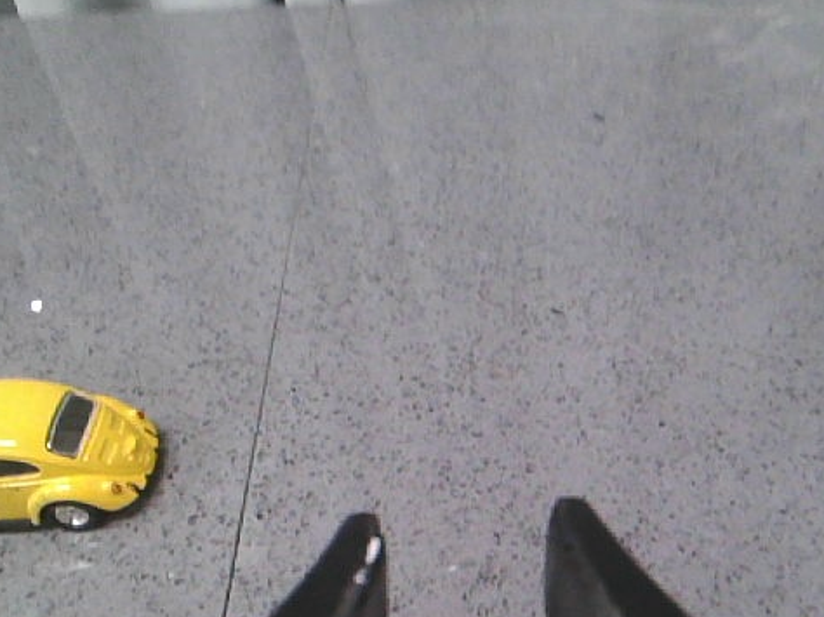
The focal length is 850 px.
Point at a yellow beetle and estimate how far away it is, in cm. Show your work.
Location: (46, 452)
Edges: (31, 382), (34, 523)
Apparent size = √((34 − 31)² + (523 − 382)²) = 141 px
Actual size ≈ 4.8 cm
Distance from the camera = focal length × actual size / apparent size = 850 × 4.8 / 141 = 28.9 cm
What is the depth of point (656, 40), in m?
0.567
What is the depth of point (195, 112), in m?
0.515
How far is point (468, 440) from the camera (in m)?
0.323
